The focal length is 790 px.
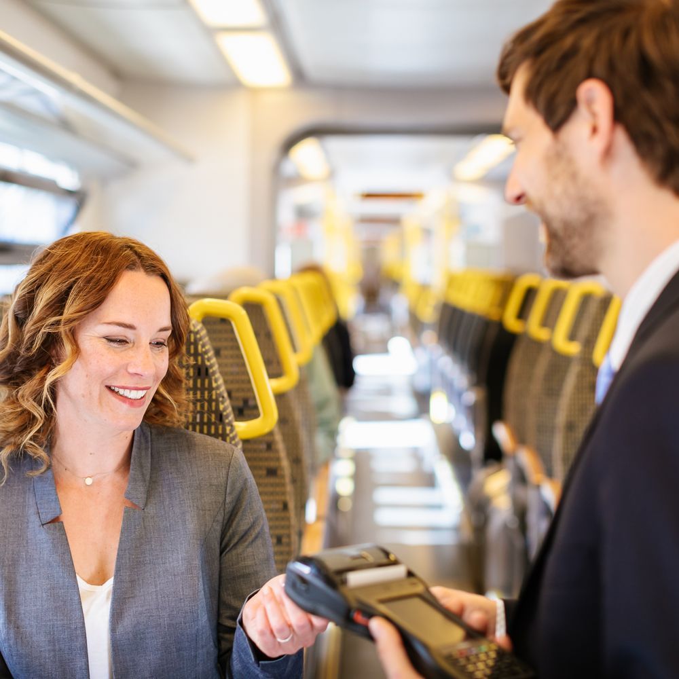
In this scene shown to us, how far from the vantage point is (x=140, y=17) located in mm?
4023

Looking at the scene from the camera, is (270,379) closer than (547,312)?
Yes

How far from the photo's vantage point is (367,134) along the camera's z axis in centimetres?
609

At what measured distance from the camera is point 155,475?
4.39 ft

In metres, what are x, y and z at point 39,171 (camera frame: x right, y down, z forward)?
(-1.53, -0.85, 3.99)

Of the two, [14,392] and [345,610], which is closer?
[345,610]

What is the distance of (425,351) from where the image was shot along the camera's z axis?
9398 millimetres

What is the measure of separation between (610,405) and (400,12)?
12.6 ft

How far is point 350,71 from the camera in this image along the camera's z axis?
547 cm

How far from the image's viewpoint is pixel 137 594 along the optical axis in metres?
1.25

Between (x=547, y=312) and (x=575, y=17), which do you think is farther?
(x=547, y=312)

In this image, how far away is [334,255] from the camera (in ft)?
49.0

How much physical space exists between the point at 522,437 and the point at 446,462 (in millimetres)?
2221

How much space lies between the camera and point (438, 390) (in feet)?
24.8

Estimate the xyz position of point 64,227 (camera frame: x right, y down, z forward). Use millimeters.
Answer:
(-1599, -654, 4574)

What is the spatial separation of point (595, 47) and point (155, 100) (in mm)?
5265

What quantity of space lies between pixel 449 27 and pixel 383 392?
578 cm

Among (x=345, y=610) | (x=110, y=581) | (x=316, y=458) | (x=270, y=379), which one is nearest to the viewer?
(x=345, y=610)

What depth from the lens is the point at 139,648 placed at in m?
1.24

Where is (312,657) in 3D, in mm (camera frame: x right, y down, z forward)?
(-97, 1146, 2830)

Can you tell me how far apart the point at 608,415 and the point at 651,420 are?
0.05m

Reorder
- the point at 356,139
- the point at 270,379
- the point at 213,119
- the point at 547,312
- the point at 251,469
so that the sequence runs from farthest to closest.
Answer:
the point at 356,139 > the point at 213,119 > the point at 547,312 > the point at 270,379 > the point at 251,469

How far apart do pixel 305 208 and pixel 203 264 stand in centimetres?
1008
